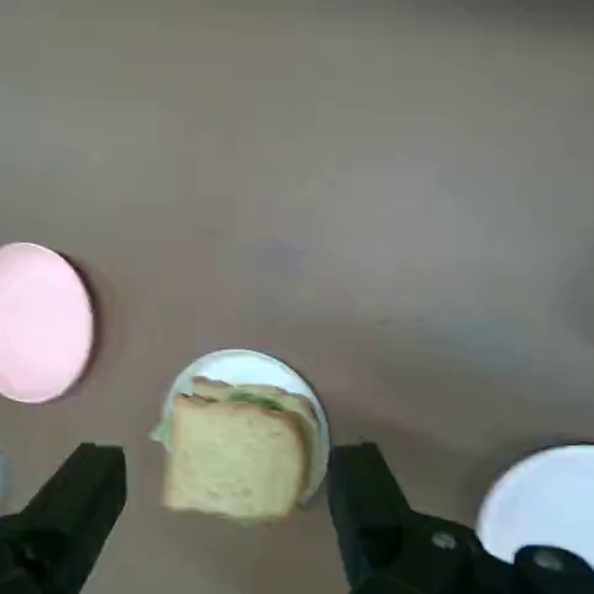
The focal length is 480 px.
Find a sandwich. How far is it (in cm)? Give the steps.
Location: (239, 458)
Opposite edges: (229, 517), (246, 385)
Size in the image = √((246 − 229)² + (517 − 385)²) = 133 px
Physical size ≈ 12.8 cm
Distance = focal length × physical size ÷ size in the image = 480 × 12.8 ÷ 133 = 46.2 cm
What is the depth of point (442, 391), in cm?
45.8
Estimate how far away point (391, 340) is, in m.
0.472
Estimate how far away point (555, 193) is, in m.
0.421
